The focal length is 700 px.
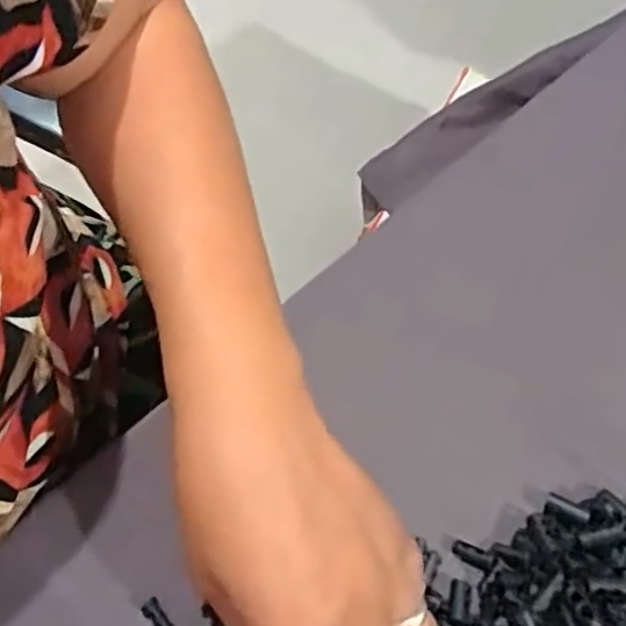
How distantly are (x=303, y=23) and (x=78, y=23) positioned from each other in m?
0.939

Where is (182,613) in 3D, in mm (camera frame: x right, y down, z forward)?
(-62, 135, 327)

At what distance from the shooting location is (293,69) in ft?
3.715

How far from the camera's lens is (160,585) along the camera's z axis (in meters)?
0.329

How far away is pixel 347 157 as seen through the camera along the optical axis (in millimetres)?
1160

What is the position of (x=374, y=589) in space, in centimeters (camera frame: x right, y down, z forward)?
(1.9, 9.7, 27.0)

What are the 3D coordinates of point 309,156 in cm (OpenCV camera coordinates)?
(-1.2, -26.7, 117.2)

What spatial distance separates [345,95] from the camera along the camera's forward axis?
1135 millimetres

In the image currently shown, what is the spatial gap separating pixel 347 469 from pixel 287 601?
0.054 meters

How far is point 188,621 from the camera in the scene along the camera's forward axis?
327mm

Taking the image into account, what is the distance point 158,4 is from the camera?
0.304 meters

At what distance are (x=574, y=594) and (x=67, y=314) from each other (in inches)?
10.42

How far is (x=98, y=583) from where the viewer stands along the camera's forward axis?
32.6cm

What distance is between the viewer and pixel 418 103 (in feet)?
3.657

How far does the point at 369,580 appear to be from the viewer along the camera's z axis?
27.0cm
